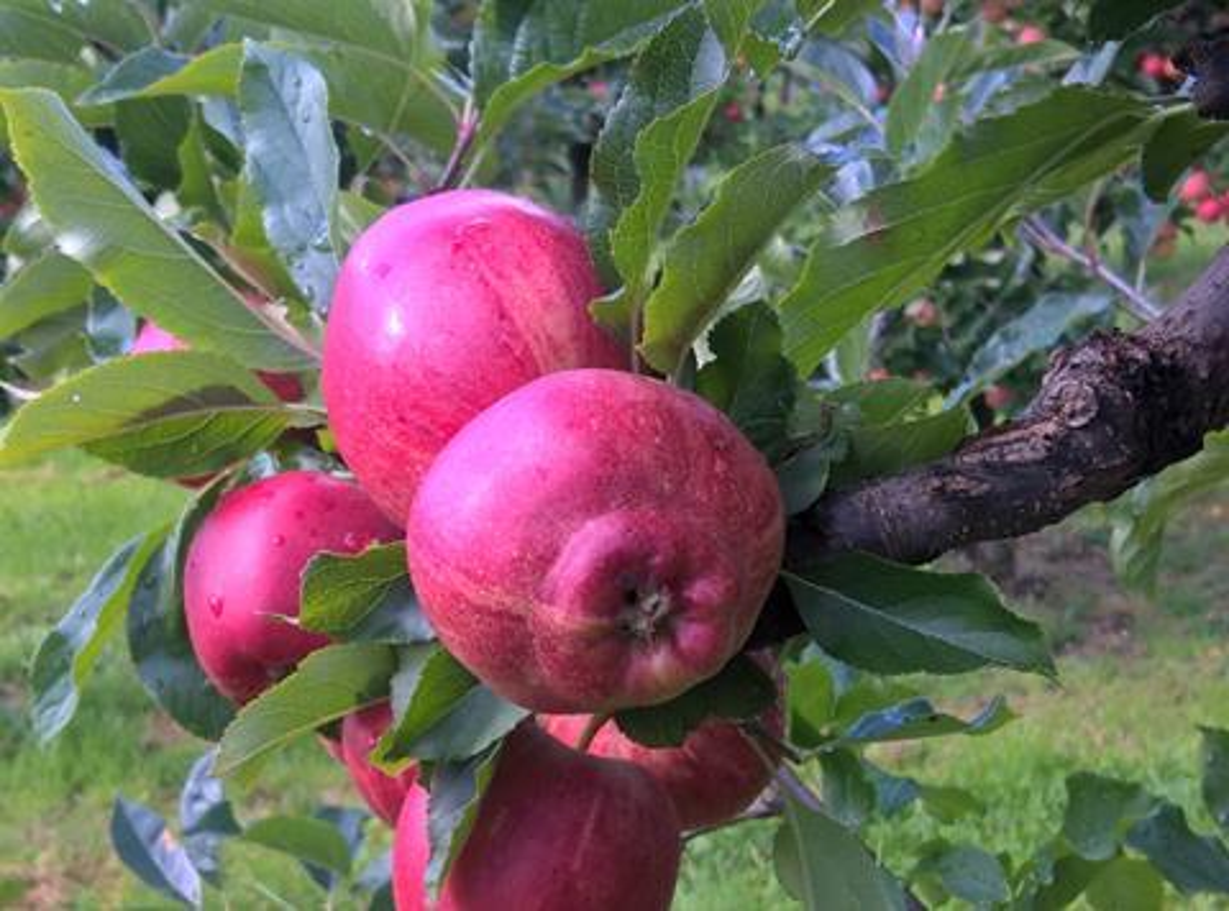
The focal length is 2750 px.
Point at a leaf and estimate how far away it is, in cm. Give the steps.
Position in the image: (953, 208)
Edges: (782, 323), (1132, 98)
Size in pixels = sqrt((1132 - 782)^2 + (323 - 98)^2) = 416 px
Physical size ≈ 8.5 cm
Distance from the camera = focal length * physical size / size in pixels = 2750 * 8.5 / 416 = 56.2 cm
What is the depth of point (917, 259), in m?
0.560
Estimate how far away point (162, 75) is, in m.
0.671
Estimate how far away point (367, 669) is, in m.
0.568
